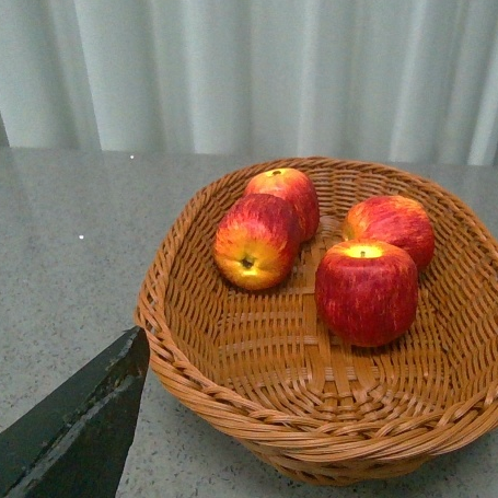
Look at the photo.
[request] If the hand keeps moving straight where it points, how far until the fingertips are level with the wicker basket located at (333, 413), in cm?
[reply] I'd say 8.8 cm.
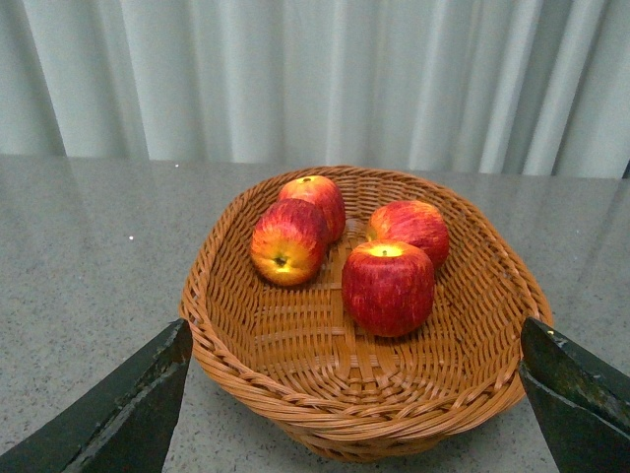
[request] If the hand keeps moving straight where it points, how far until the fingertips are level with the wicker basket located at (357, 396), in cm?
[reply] I'd say 8.7 cm.
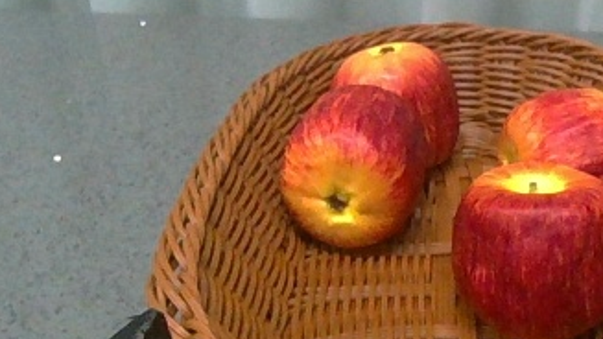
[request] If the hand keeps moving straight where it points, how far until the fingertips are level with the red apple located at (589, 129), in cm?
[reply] I'd say 21.0 cm.
